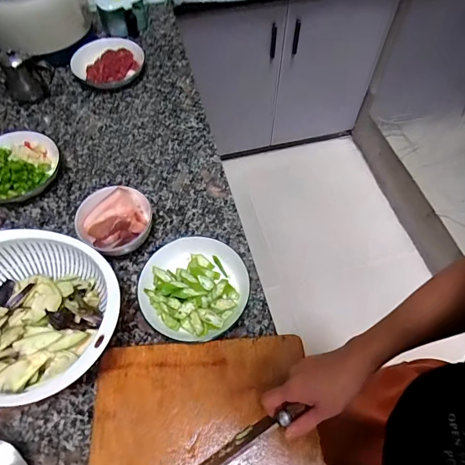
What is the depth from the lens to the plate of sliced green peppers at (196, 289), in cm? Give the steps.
Opposite edges: (137, 289), (249, 289)
Physical size across the line of sight ≈ 18.0 cm
Size in pixels = 249 − 137 = 112 px
Focal length ≈ 360 px
Distance from the camera = focal length × physical size / size in pixels = 360 × 18.0 / 112 = 57.9 cm
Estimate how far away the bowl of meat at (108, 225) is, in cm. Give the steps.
Opposite edges: (74, 221), (151, 221)
Physical size across the line of sight ≈ 13.3 cm
Size in pixels = 151 − 74 = 77 px
Distance from the camera = focal length × physical size / size in pixels = 360 × 13.3 / 77 = 62.2 cm
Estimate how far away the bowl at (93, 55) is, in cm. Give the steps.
Opposite edges: (70, 62), (144, 62)
Physical size across the line of sight ≈ 18.1 cm
Size in pixels = 144 − 70 = 74 px
Distance from the camera = focal length × physical size / size in pixels = 360 × 18.1 / 74 = 88.1 cm
